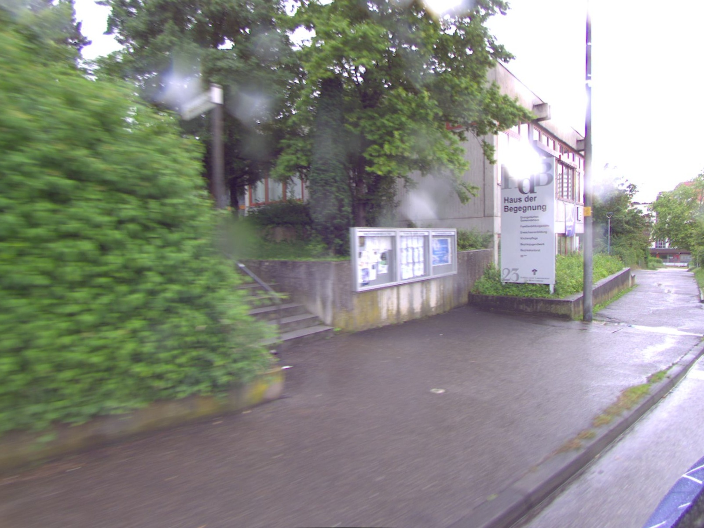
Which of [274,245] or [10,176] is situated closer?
[10,176]

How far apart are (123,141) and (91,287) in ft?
3.77

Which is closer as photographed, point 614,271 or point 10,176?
point 10,176

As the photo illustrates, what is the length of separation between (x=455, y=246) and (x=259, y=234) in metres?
5.21

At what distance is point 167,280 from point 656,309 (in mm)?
13185

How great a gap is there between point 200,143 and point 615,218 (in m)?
38.4

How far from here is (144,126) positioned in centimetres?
358

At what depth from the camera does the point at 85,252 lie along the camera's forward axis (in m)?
3.05

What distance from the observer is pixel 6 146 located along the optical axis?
2994 mm

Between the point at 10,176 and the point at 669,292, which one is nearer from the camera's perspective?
the point at 10,176

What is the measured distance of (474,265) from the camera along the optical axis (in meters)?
11.7

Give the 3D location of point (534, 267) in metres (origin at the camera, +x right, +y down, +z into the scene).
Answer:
(4.62, 0.08, 11.13)

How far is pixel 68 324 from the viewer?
9.90 ft

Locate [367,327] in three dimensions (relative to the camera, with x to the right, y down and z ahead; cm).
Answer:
(28, 110, 787)

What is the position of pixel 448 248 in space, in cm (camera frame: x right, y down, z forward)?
(230, -36, 1046)

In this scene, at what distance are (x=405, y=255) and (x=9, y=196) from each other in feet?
22.6

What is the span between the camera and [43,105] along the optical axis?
10.1 ft

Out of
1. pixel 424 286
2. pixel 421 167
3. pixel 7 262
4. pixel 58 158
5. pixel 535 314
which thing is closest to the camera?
pixel 7 262

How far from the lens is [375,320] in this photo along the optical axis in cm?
811

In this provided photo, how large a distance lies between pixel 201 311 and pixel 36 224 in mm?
1293

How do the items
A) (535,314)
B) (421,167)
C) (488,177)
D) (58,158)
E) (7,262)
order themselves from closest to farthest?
(7,262), (58,158), (535,314), (421,167), (488,177)

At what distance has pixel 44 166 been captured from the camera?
3065 mm

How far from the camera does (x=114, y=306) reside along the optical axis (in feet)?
10.4
